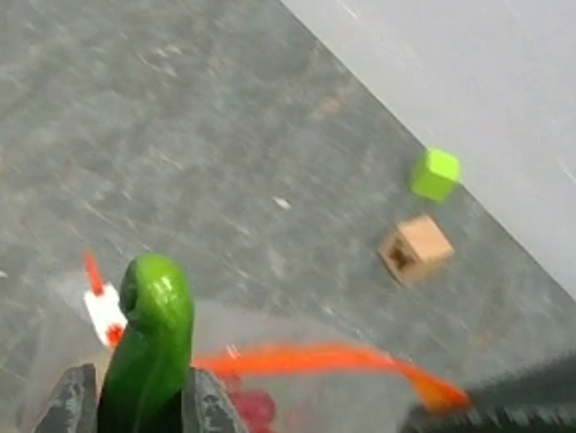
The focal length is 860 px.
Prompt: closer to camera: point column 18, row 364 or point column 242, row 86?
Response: point column 18, row 364

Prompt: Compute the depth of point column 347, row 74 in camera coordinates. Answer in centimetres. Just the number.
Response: 70.5

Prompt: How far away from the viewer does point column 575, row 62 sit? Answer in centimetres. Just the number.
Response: 64.1

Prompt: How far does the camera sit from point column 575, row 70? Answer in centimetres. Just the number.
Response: 64.2

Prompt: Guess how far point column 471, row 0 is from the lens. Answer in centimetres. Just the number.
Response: 67.4

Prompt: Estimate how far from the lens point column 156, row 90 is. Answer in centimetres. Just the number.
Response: 61.4

